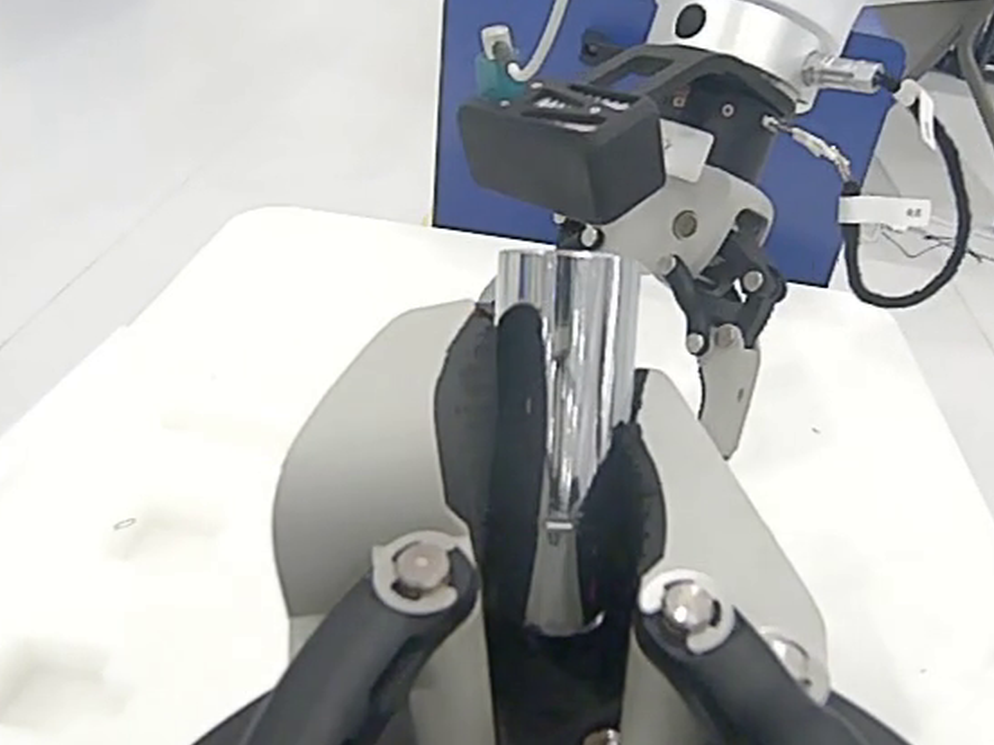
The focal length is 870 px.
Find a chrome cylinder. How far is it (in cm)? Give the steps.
Pixel: (578, 292)
Endpoints: (566, 251), (566, 632)
Apparent size = 632 - 251 = 381 px
Real size ≈ 5.1 cm
Distance from the camera = focal length × real size / apparent size = 870 × 5.1 / 381 = 11.6 cm
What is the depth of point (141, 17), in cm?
318.3
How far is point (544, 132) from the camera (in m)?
0.268
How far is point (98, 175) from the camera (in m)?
2.118
